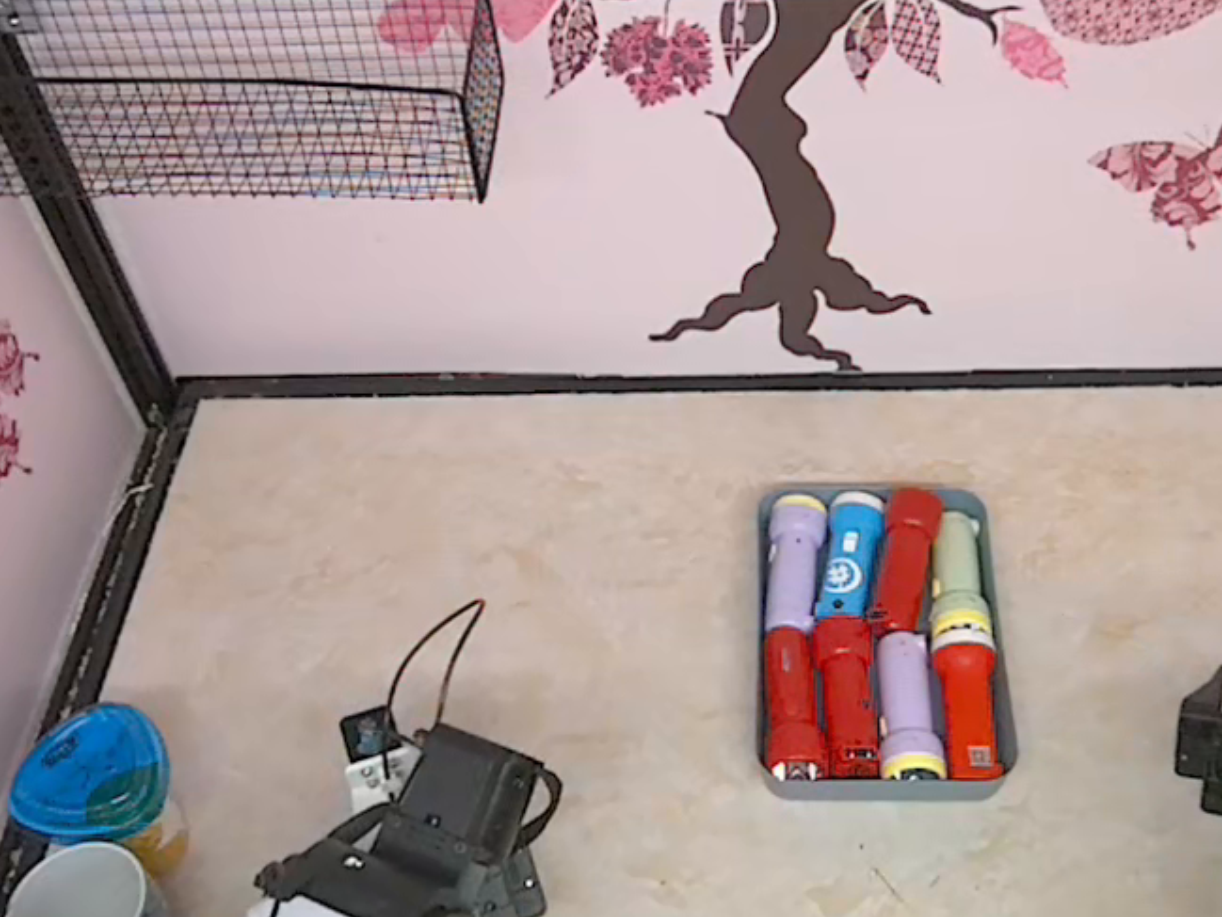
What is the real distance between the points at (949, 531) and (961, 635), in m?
0.096
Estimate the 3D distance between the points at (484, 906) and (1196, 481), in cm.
69.1
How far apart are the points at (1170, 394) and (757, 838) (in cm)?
58.2
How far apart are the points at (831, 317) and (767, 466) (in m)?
0.159
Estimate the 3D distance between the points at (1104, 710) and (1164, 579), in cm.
14.1
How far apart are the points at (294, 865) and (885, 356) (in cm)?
78.4
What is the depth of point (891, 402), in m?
1.214
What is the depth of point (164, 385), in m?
1.252
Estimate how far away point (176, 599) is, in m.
1.091
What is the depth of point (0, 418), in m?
1.035
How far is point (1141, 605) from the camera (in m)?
1.083
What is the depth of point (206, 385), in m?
1.283
